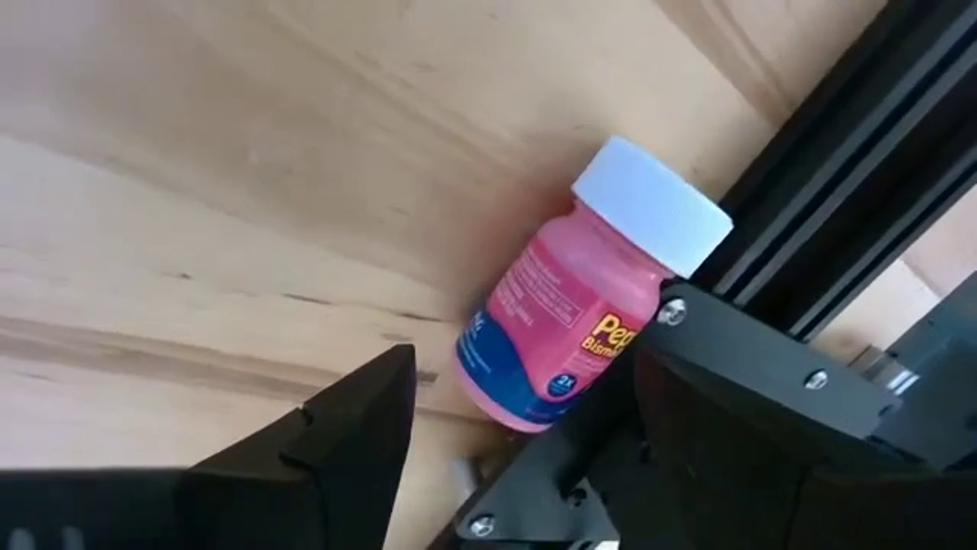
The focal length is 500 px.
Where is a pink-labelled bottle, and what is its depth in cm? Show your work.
Position in the image: (582, 291)
Edge pixels: (487, 412), (677, 174)
Size in pixels = √((677 - 487)² + (412 - 174)²) = 305 px
Actual size ≈ 7.7 cm
Distance = focal length × actual size / size in pixels = 500 × 7.7 / 305 = 12.6 cm
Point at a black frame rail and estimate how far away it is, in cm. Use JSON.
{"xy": [826, 229], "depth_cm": 16.7}
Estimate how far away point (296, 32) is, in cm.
9.9
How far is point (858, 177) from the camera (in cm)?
15.1
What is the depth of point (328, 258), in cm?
13.0
